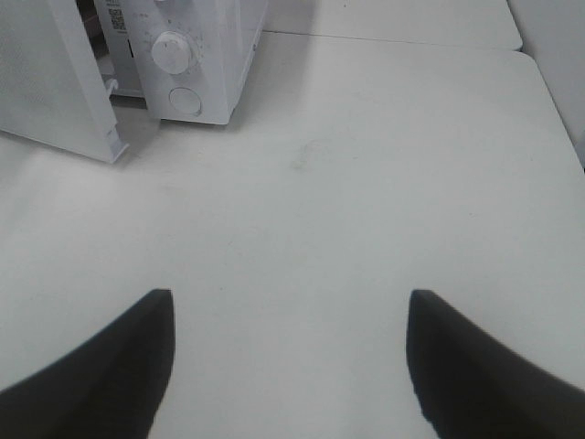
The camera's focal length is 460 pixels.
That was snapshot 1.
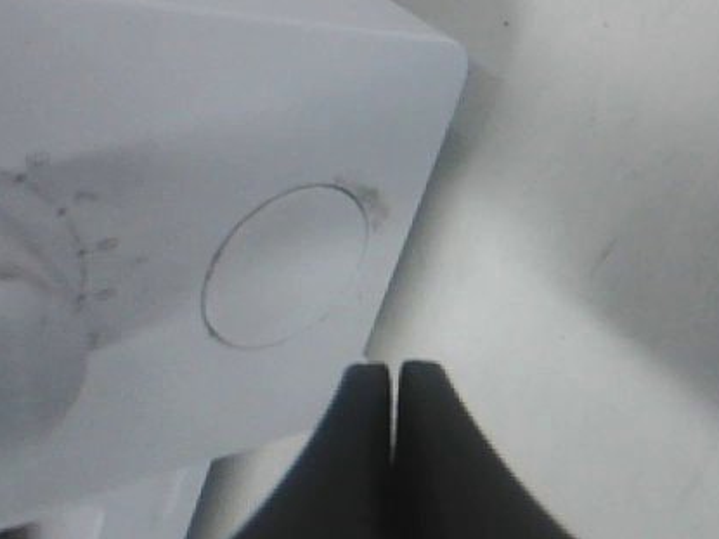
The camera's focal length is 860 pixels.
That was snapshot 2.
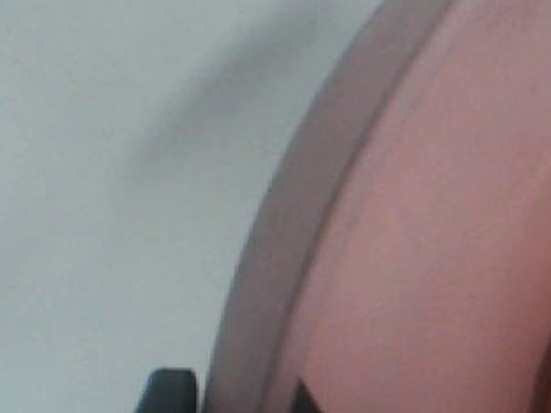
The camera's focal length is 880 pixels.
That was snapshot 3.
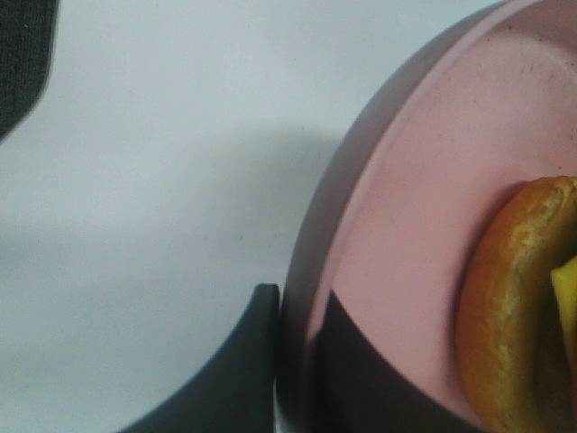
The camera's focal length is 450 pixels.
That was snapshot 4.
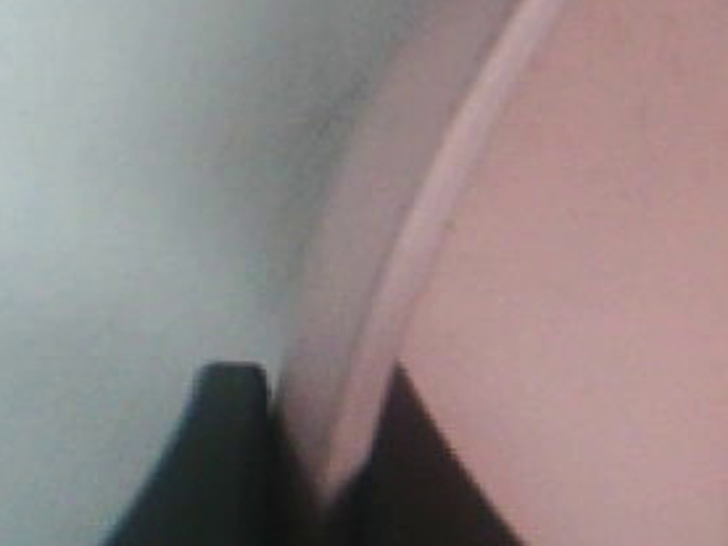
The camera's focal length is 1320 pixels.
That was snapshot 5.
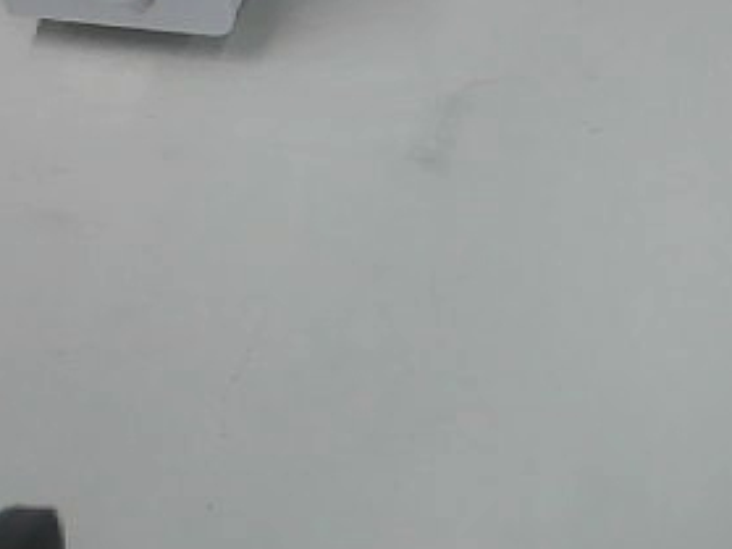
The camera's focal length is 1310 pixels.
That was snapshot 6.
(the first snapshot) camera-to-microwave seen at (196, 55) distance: 46.0 centimeters
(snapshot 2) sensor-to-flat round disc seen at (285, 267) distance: 15.5 centimeters
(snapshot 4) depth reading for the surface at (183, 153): 25.5 centimeters
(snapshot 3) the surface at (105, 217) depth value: 24.9 centimeters
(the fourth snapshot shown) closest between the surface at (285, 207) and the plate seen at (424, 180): the plate seen at (424, 180)
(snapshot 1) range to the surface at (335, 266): 41.9 centimeters
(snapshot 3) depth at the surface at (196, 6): 25.7 centimeters
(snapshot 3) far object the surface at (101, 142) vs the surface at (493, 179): the surface at (101, 142)
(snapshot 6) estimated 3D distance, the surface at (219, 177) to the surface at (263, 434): 11.8 centimeters
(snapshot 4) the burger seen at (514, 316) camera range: 13.4 centimeters
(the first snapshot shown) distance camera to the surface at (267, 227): 44.8 centimeters
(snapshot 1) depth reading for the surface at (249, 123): 55.3 centimeters
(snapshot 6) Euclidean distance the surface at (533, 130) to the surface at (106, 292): 17.7 centimeters
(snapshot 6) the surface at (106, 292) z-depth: 46.1 centimeters
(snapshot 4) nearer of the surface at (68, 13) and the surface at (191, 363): the surface at (68, 13)
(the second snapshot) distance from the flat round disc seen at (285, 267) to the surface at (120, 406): 3.6 centimeters
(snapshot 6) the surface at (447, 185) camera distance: 49.4 centimeters
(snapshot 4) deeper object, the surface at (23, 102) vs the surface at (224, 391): the surface at (23, 102)
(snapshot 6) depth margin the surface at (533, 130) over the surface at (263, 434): 9.2 centimeters
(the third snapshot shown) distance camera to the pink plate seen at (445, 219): 13.2 centimeters
